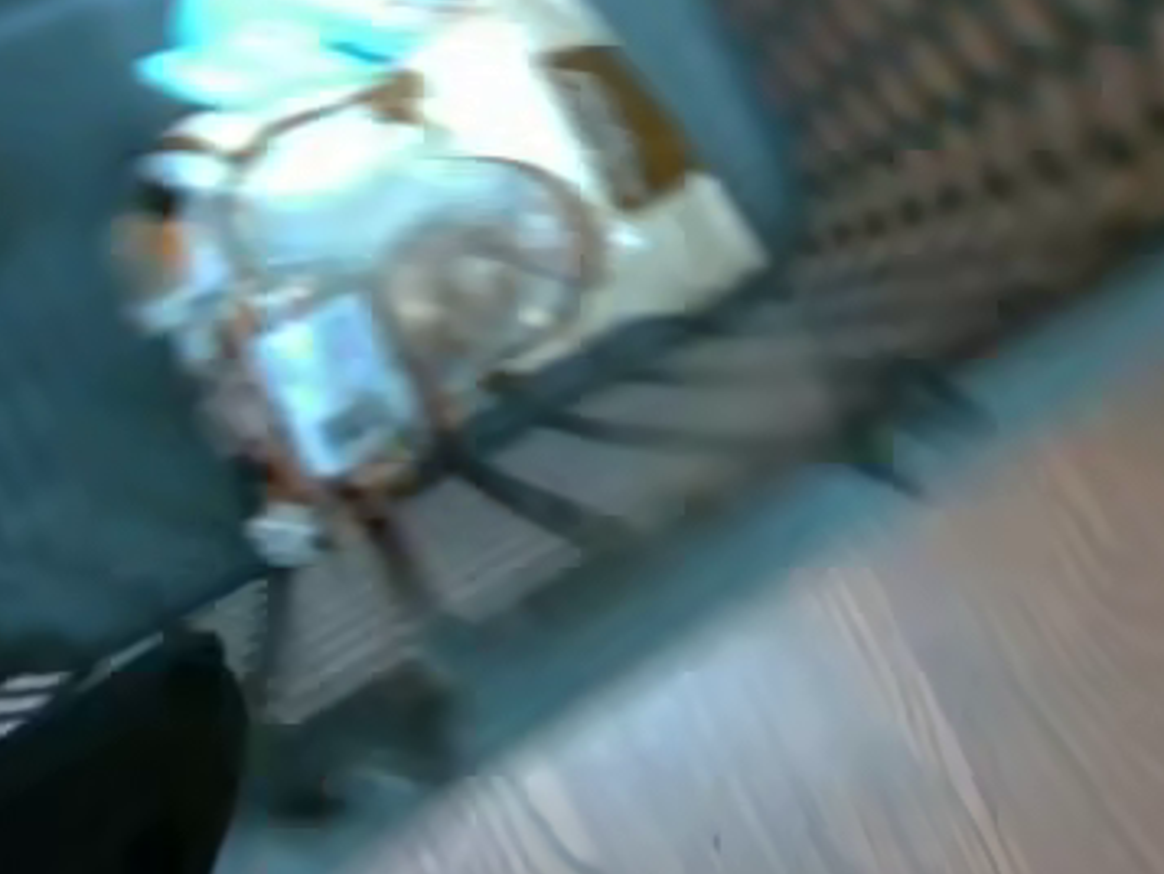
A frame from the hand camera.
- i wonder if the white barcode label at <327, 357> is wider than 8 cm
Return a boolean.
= False
